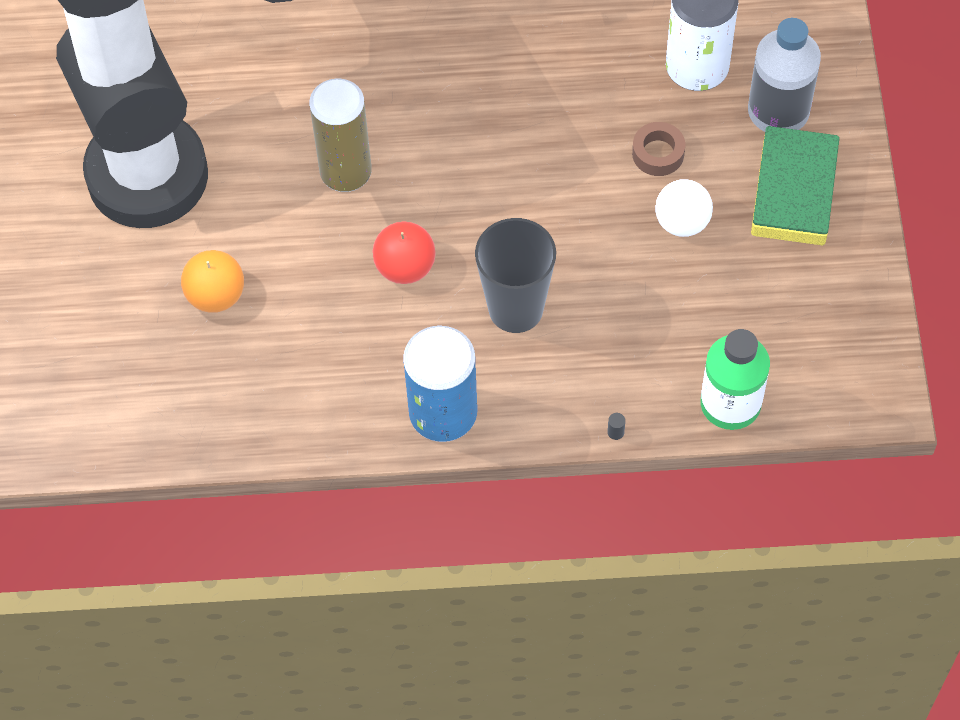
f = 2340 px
how far away is the bottle near (734, 380) from the camera in this shot
In feet, please. around 7.1 ft
Could you estimate how far the ball near (684, 208) is from the camera in feet? around 7.5 ft
Estimate the camera's range to the surface at (511, 243). In feet, please. around 7.4 ft
From this vantage point, how far off is the can near (341, 134) in feet? around 7.4 ft
13 ft: is the surface at (619, 609) farther than that from the camera? Reply YES or NO. NO
How far off is the ball near (684, 208) from the bottle near (734, 380) in feet? around 0.7 ft
Find the distance between the surface at (515, 625) and the camera. In feet, please. around 6.9 ft
Check whether the distance from the camera to the surface at (265, 225) is below 10 ft. Reply YES or NO. YES
